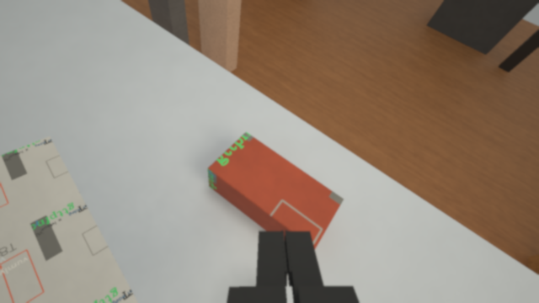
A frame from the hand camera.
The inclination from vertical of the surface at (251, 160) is 90°.
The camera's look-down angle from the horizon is 56°.
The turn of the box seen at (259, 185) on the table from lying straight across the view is 35°.
